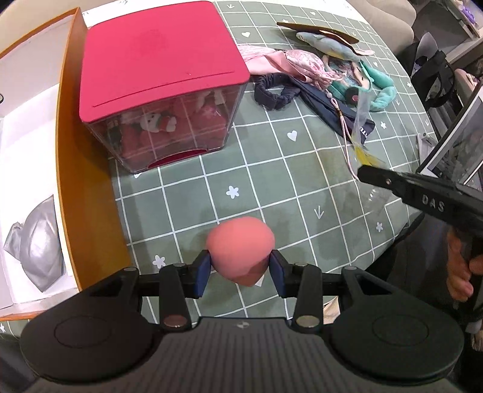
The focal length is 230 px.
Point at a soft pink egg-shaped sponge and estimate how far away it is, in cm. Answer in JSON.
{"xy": [240, 246], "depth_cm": 14.2}
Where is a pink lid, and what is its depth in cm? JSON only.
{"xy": [163, 60], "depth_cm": 12.6}
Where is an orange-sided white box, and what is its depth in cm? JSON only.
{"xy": [69, 151], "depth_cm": 11.9}
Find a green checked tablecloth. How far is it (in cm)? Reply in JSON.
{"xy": [272, 169], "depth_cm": 25.5}
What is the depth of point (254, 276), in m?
0.148
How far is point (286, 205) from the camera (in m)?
0.251
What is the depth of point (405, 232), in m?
0.271
